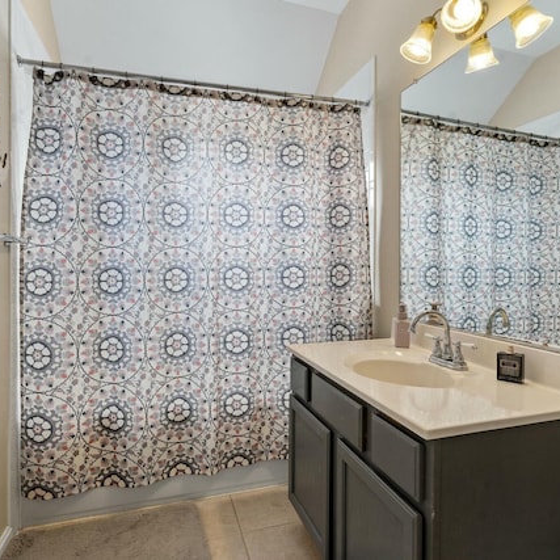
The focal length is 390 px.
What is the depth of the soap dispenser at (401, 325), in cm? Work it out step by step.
Edges: (401, 302), (401, 348)
Actual size ≈ 21.3 cm
Apparent size = 348 - 302 = 46 px
Depth = focal length · actual size / apparent size = 390 · 21.3 / 46 = 180.6 cm
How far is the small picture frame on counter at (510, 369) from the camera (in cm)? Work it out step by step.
Edges: (512, 351), (512, 382)
Actual size ≈ 10.4 cm
Apparent size = 382 - 351 = 31 px
Depth = focal length · actual size / apparent size = 390 · 10.4 / 31 = 130.8 cm
